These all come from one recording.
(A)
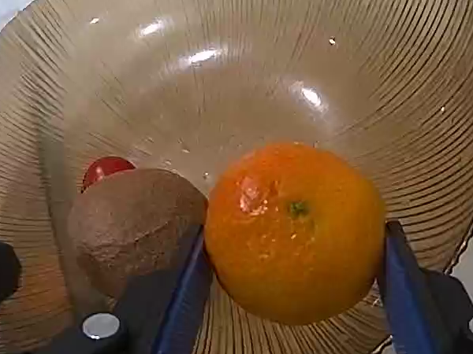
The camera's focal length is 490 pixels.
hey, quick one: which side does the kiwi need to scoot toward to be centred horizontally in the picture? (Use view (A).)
right
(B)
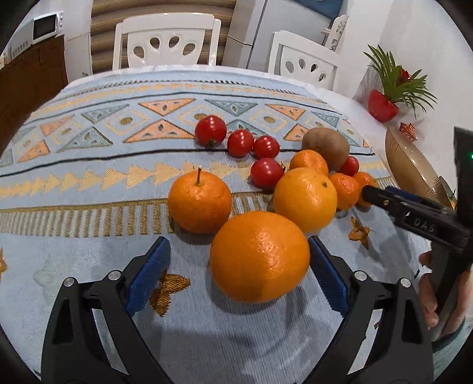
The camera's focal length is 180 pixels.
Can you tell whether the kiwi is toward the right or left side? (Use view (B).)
right
